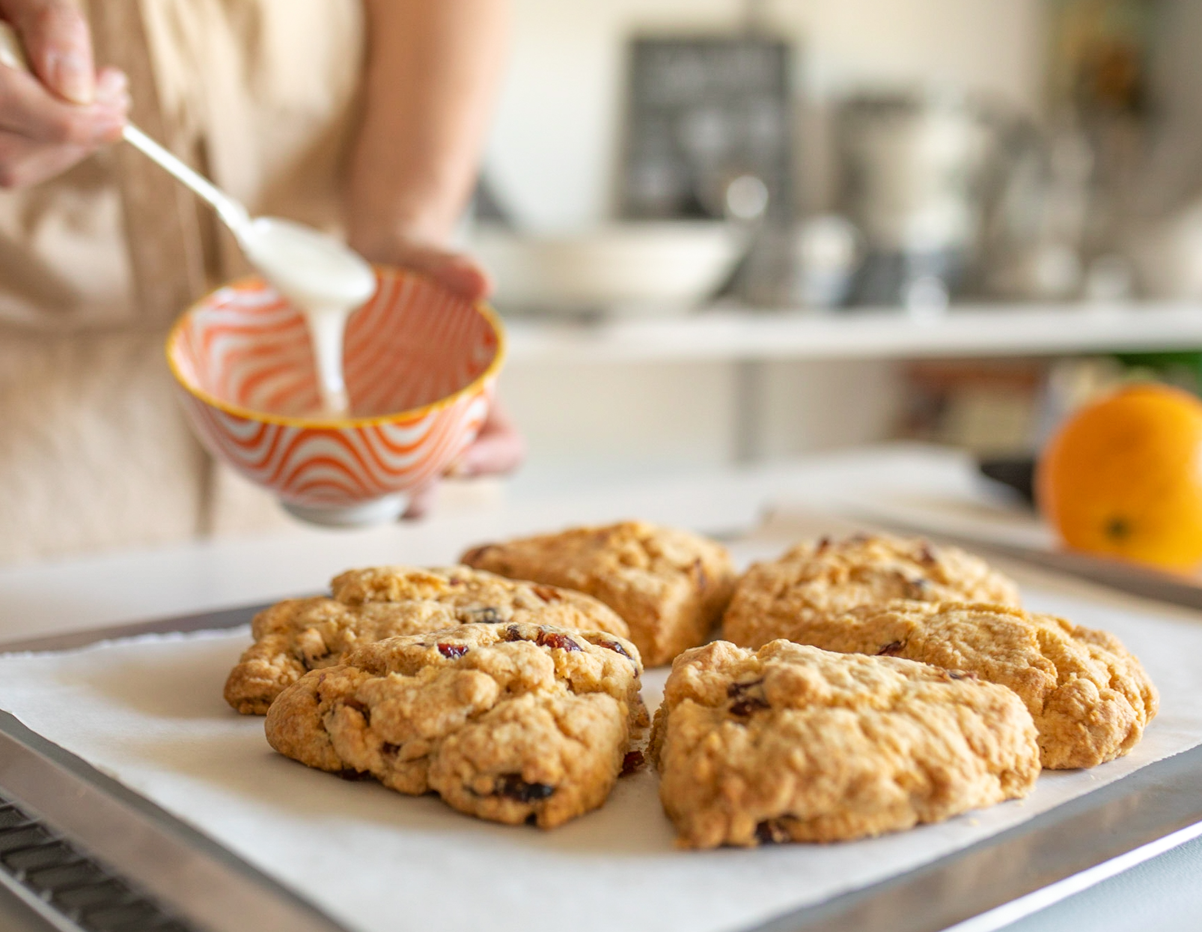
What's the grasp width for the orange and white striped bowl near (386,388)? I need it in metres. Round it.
approximately 0.11m
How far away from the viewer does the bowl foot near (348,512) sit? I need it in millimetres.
approximately 633mm
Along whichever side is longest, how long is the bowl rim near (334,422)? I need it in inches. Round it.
approximately 4in
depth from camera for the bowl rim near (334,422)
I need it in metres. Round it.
approximately 0.59m
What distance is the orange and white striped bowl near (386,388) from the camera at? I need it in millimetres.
approximately 688mm
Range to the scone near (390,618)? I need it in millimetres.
approximately 558mm
